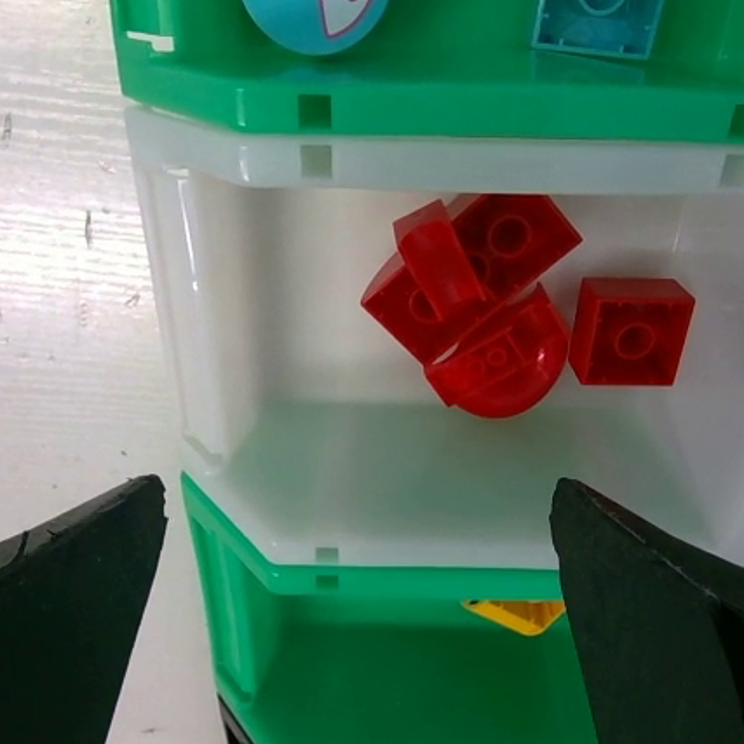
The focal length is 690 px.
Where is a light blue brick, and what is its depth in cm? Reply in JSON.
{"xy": [601, 20], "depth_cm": 17.8}
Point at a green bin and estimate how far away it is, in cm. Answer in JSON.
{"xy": [401, 690], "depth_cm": 29.4}
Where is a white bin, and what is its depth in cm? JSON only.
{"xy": [331, 162], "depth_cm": 14.4}
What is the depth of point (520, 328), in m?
0.222
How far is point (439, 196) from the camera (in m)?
0.220
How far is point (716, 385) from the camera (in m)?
0.201
